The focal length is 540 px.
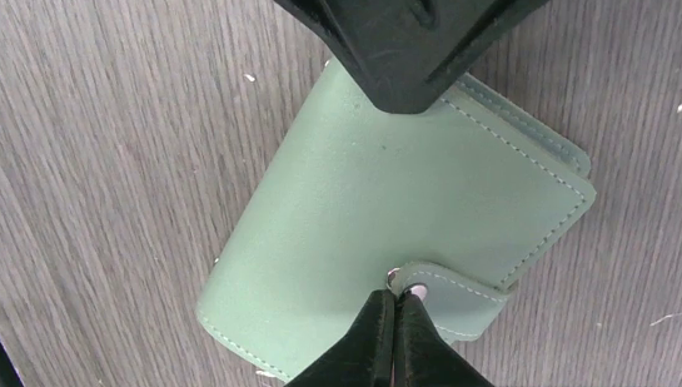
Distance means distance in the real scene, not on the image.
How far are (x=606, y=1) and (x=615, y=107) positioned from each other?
0.028 meters

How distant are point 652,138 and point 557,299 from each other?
0.061 metres

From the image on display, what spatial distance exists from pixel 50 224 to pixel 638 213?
7.28 inches

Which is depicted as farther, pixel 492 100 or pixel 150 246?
pixel 150 246

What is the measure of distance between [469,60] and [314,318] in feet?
0.290

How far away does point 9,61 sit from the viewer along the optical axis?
0.158 metres

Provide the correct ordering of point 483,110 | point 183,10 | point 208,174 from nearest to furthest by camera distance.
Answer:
point 483,110, point 183,10, point 208,174

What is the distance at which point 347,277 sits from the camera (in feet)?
0.490

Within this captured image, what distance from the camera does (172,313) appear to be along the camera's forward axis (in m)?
0.194

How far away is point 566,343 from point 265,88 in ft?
0.440

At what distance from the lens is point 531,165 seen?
130 mm

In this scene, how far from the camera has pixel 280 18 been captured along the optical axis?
5.72 inches

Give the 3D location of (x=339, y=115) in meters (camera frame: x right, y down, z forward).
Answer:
(0.000, -0.019, 0.135)

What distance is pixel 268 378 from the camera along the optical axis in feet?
0.672

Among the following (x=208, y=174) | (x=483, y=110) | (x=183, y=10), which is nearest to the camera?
(x=483, y=110)

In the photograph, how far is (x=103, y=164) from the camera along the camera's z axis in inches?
6.69

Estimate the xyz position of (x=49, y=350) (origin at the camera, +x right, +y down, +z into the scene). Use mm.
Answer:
(-106, 58, 207)

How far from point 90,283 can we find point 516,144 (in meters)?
0.147

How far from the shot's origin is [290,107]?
0.156 m

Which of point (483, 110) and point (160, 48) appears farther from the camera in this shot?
point (160, 48)

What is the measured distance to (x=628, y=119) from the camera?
146mm

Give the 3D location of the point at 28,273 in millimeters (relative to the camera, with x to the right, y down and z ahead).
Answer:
(-104, 27, 191)
